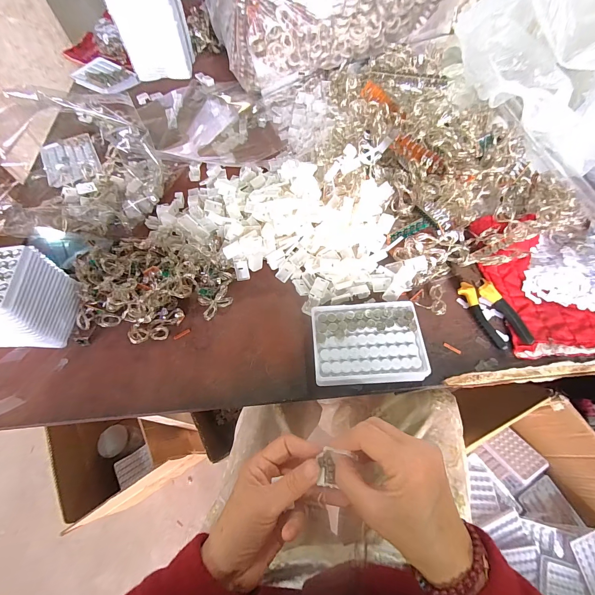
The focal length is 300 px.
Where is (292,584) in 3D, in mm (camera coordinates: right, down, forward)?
(-6, 359, 371)

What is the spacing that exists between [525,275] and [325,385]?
0.322 m

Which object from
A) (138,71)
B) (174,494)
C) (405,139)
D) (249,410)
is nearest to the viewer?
(405,139)

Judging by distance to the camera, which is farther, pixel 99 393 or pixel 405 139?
pixel 405 139

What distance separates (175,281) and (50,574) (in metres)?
1.090

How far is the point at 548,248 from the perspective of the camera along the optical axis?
425mm

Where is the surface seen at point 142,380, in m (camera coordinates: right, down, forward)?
(-0.195, 0.104, 0.370)

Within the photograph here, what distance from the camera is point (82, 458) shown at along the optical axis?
832 millimetres

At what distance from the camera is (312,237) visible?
426 mm

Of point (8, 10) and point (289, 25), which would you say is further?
point (8, 10)

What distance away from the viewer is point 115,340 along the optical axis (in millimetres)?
396

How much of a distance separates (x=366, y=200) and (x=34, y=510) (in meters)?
1.310

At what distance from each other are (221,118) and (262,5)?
20.2 cm

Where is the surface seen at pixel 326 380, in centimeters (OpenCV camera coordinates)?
(3.4, 9.8, 34.8)

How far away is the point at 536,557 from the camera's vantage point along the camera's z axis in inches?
20.97

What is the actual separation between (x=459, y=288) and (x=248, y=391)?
313mm

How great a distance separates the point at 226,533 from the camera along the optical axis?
0.807 feet

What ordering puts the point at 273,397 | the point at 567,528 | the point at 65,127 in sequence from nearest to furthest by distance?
the point at 273,397, the point at 567,528, the point at 65,127

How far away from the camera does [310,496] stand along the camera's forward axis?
27.9cm

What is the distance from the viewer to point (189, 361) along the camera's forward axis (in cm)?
38.0

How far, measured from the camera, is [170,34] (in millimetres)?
648

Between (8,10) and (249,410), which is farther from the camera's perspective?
(8,10)

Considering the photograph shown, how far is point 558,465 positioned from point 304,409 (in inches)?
21.91
